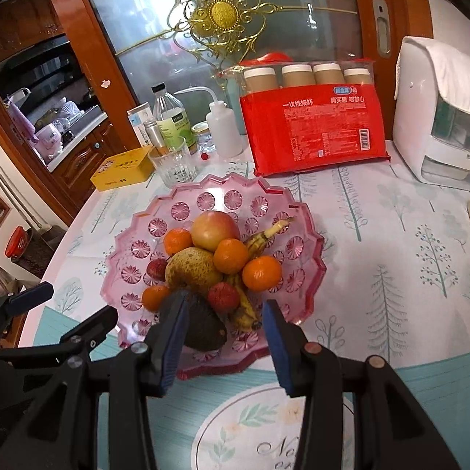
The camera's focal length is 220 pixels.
Could you check which is nearer to the camera, the red strawberry-like fruit at <223, 296> or the pink plate? Answer in a sentence.
=> Weighing the red strawberry-like fruit at <223, 296> against the pink plate for camera distance, the nearer is the red strawberry-like fruit.
Estimate the red strawberry-like fruit at <223, 296>'s real width, not how big it looks in the image. A rough figure will do. Answer in a sentence.
=> In reality, the red strawberry-like fruit at <223, 296> is 3 cm wide.
